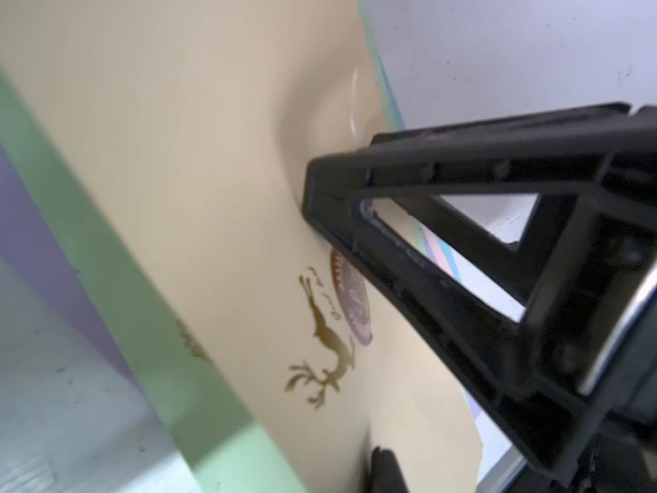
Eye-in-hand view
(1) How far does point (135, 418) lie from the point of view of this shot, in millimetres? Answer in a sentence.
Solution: Looking through the camera, point (135, 418) is about 111 mm away.
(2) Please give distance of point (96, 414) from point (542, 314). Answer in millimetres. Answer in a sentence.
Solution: Point (96, 414) and point (542, 314) sit about 117 mm from each other.
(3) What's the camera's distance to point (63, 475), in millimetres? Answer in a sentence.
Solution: Point (63, 475) appears at a camera distance of 104 mm.
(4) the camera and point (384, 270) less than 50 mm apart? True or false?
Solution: False
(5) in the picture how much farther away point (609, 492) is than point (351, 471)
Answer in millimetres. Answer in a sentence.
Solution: Point (609, 492) is farther from the camera than point (351, 471) by 123 mm.
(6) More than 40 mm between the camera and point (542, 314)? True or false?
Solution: True
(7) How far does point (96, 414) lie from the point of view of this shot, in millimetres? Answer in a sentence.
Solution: The estimated depth of point (96, 414) from the camera is 107 mm.
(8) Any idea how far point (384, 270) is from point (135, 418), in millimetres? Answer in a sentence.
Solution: The real-world distance between point (384, 270) and point (135, 418) is approximately 83 mm.
